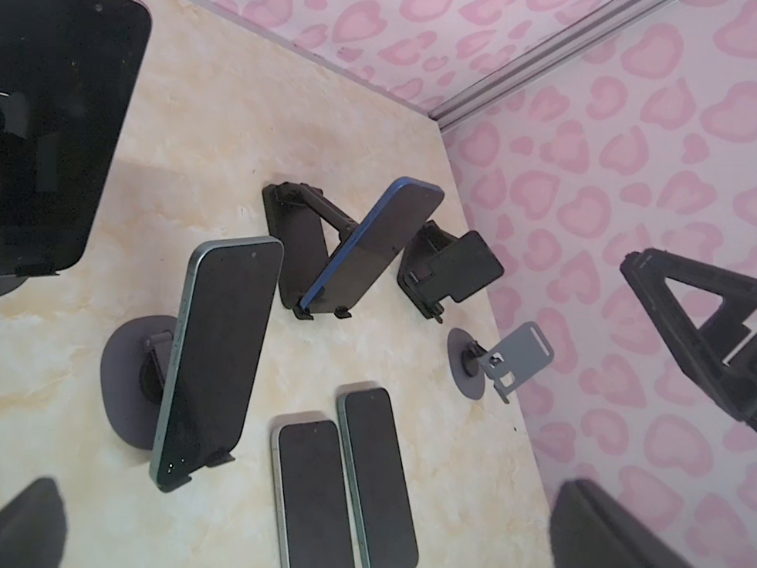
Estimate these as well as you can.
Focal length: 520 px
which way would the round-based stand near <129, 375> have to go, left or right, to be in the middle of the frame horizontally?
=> Right.
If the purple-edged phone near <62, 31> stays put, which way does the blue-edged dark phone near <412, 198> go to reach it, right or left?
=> Left.
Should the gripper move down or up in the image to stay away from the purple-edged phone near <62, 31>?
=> Down.
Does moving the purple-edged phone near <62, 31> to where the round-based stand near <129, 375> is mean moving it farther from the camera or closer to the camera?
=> Farther.
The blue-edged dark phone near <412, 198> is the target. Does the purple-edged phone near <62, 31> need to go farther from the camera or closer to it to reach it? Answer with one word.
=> Farther.
